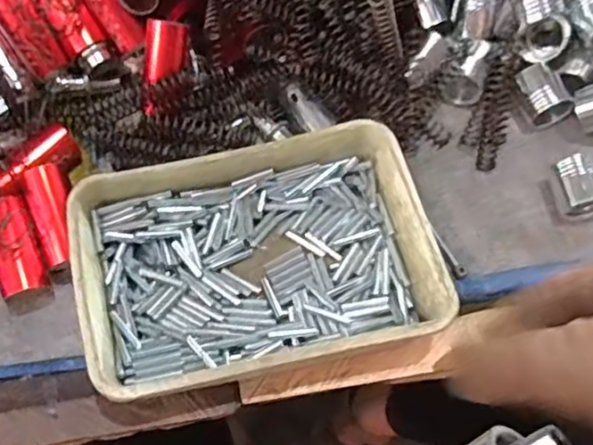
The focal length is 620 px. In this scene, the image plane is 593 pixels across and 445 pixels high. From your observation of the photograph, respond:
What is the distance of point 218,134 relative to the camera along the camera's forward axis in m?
0.391

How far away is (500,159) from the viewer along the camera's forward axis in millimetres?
433

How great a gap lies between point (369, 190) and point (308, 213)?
0.041 m

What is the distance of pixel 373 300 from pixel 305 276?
0.043 metres

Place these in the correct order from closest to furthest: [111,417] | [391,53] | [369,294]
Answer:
[111,417] → [369,294] → [391,53]

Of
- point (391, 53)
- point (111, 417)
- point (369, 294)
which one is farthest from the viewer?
point (391, 53)

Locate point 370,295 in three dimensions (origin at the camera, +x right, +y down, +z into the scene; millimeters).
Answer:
(43, 44, 375)

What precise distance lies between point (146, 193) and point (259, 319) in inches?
4.18

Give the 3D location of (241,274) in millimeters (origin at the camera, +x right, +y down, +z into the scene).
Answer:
(-35, 32, 378)

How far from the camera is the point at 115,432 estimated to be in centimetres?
33.9

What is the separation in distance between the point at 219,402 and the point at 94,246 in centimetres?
12.0

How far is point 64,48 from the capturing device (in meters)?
0.413

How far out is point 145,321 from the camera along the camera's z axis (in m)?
0.353

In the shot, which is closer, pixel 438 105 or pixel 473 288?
pixel 473 288

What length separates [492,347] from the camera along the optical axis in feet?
0.687

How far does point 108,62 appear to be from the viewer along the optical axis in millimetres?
425

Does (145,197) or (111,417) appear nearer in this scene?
(111,417)

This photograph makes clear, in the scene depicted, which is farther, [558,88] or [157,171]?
[558,88]

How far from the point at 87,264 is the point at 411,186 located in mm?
194

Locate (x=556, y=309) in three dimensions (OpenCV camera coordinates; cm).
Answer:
(9.0, 3.1, 22.8)

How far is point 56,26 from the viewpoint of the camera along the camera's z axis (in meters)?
0.410

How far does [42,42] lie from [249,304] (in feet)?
0.746

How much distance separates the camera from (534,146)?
441 millimetres
